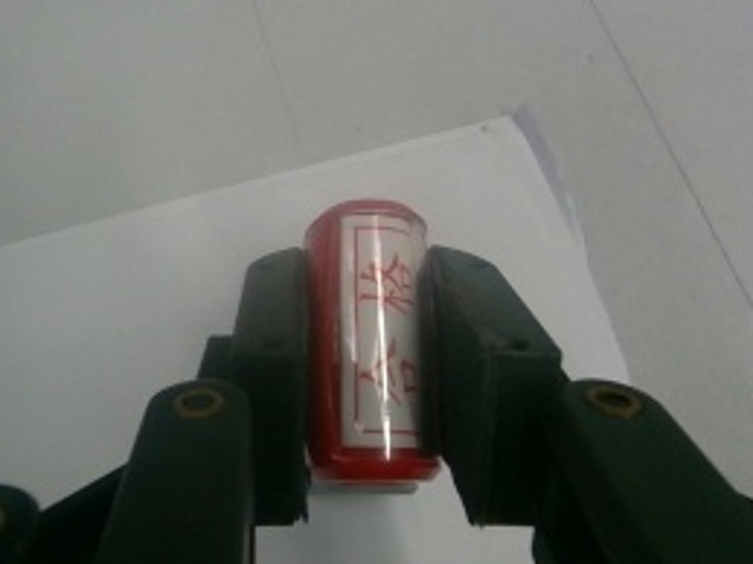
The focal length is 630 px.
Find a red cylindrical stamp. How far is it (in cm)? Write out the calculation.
Location: (367, 234)
Edges: (369, 201), (373, 483)
Apparent size = √((373 − 369)² + (483 − 201)²) = 282 px
Physical size ≈ 4.1 cm
Distance = focal length × physical size ÷ apparent size = 630 × 4.1 ÷ 282 = 9.2 cm
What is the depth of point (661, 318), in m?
0.15
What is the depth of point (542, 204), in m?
0.15
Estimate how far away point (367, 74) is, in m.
0.17
